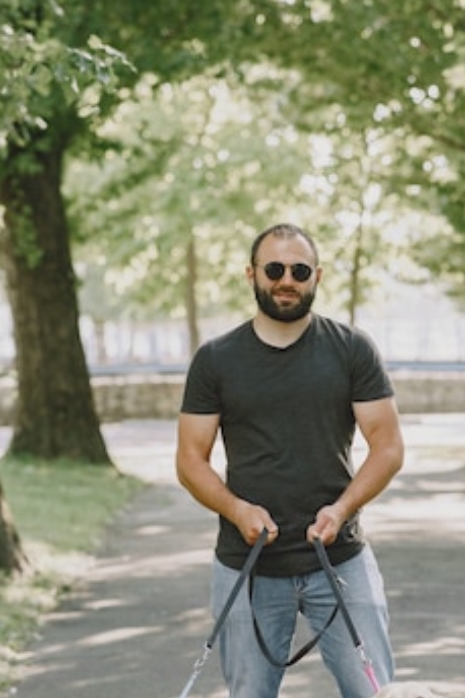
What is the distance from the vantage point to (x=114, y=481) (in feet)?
89.3

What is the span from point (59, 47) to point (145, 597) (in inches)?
228

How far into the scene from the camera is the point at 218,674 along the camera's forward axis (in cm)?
1199

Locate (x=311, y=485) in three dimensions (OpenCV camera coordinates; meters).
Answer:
(0.29, 0.50, 6.62)

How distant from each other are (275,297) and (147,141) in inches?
1010

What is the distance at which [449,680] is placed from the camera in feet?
37.0

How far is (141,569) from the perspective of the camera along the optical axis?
17884 millimetres

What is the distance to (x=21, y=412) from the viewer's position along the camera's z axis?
1129 inches

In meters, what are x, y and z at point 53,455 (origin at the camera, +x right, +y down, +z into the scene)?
(-2.80, 1.67, 28.45)

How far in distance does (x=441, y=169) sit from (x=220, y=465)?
22.0 ft

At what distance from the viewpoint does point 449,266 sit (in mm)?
35235

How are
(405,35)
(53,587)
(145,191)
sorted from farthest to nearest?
(145,191), (405,35), (53,587)

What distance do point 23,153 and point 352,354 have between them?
19914mm

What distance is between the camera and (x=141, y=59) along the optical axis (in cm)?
2385

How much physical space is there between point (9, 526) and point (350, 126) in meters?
14.6

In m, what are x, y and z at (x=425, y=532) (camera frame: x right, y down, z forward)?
(2.32, 2.21, 21.67)

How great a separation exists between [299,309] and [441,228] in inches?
1256

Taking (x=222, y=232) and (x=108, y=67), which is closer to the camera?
(x=108, y=67)

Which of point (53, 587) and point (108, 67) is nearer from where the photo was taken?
point (108, 67)

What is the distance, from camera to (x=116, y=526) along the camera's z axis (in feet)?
72.9

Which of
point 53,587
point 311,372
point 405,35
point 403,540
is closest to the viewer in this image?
point 311,372

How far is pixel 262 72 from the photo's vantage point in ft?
112
